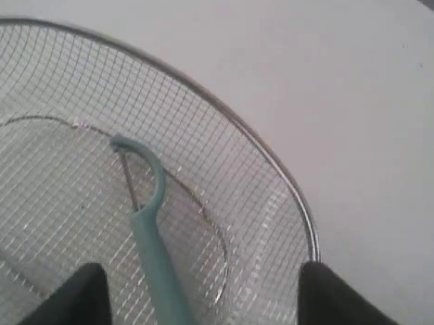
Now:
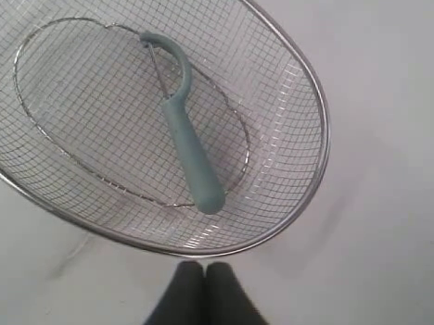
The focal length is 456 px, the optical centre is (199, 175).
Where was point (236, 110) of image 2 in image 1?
[213, 222]
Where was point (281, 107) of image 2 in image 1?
[264, 225]
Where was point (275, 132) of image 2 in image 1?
[257, 252]
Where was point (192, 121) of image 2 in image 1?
[163, 236]
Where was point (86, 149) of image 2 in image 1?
[36, 266]
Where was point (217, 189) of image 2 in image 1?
[190, 324]
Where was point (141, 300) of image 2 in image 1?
out of view
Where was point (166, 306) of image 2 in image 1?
on the gripper
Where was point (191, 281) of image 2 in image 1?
on the gripper
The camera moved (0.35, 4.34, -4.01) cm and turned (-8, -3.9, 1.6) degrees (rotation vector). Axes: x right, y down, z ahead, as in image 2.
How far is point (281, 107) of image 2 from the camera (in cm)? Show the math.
Same point in image 1: (264, 225)
Lens distortion: small
With the camera's turn undone = (264, 225) rotated by (8, 3.9, -1.6) degrees = (296, 159)
Disparity in y = 159 - 107 = 52 px
Pixels from centre = 159 - 175 = -16 px
Depth = (focal length * move down - pixels from centre * move ahead) / disparity = (456 * 4.34 - (-16) * (-4.01)) / 52 = (1979.04 - 64.16) / 52 = 1914.88 / 52 = 36.8 cm
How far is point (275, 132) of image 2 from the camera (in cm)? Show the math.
Same point in image 1: (257, 252)
Lens distortion: small
With the camera's turn undone = (257, 252) rotated by (8, 3.9, -1.6) degrees = (289, 186)
Disparity in y = 186 - 132 = 54 px
Pixels from centre = 186 - 175 = 11 px
Depth = (focal length * move down - pixels from centre * move ahead) / disparity = (456 * 4.34 - 11 * (-4.01)) / 54 = (1979.04 - (-44.11)) / 54 = 2023.15 / 54 = 37.5 cm
